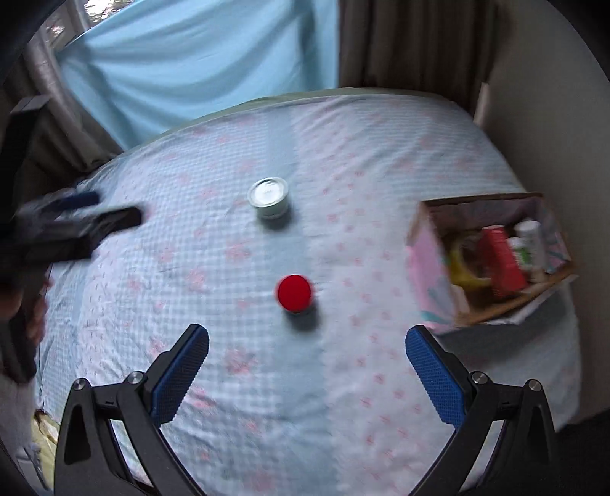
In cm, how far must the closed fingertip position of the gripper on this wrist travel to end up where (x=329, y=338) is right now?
20.1

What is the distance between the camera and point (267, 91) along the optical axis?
76.9 cm

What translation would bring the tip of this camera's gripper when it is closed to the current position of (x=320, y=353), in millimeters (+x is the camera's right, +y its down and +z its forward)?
(19, 91, 178)

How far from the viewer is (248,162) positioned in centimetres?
48.3

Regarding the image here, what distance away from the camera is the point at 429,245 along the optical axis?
0.263 metres

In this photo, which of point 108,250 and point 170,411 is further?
point 108,250

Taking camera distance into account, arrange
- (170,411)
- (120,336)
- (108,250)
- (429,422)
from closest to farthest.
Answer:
(170,411) → (429,422) → (120,336) → (108,250)

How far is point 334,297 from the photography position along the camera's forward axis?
13.23 inches

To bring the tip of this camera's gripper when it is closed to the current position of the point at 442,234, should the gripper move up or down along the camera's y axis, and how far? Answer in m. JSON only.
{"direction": "up", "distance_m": 0.078}

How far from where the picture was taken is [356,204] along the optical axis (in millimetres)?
411

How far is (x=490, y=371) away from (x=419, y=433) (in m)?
0.149

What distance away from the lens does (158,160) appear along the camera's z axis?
56.4cm

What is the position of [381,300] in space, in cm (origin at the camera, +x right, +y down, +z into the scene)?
(10.8, 5.6, 32.3)

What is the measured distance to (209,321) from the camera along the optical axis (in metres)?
0.351

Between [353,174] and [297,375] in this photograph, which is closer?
[297,375]

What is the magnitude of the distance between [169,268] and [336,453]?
43.1 cm

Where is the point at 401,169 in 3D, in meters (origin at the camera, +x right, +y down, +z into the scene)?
(0.199, -0.190, 0.434)

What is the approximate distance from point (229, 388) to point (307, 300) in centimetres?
17.9

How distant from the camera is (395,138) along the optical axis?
0.474m

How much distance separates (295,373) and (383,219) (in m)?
0.287

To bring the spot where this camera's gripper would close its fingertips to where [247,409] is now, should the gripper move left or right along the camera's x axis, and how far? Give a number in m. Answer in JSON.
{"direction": "left", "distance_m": 0.085}

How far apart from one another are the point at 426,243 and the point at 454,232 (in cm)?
10.0

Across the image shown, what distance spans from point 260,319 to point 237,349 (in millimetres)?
60

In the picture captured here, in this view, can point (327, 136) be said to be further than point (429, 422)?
Yes

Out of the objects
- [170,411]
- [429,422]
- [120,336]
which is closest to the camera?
[170,411]

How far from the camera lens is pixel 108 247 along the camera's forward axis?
1.540 feet

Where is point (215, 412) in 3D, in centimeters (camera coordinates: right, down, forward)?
(-13.7, 23.1, 28.5)
